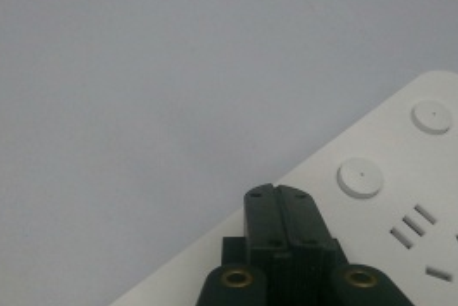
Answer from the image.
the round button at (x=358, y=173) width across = 1.5 cm.
